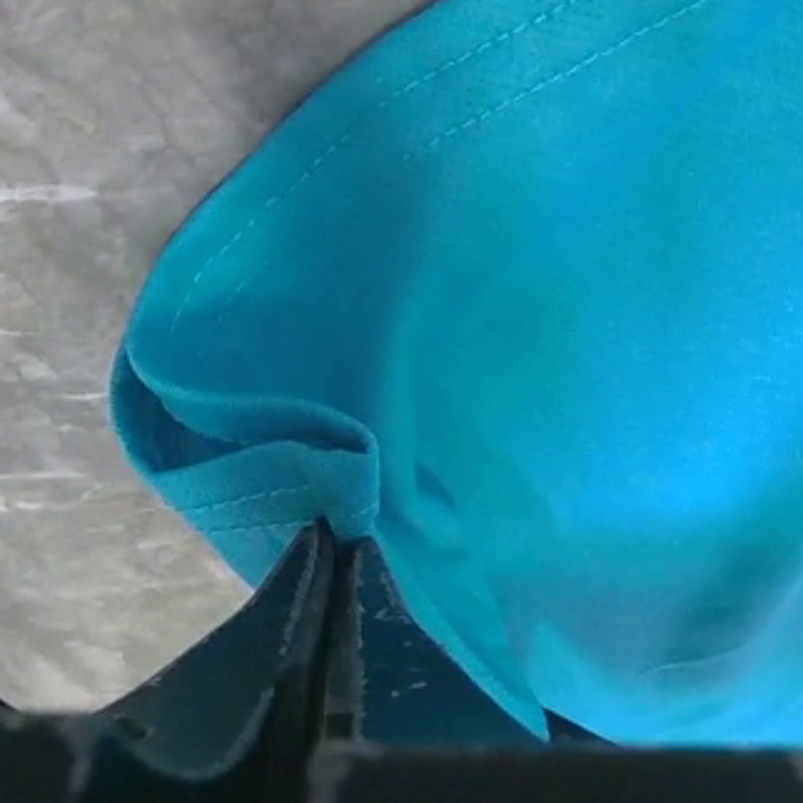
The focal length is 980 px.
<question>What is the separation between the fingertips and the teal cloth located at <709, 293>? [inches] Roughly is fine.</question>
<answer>4in.</answer>
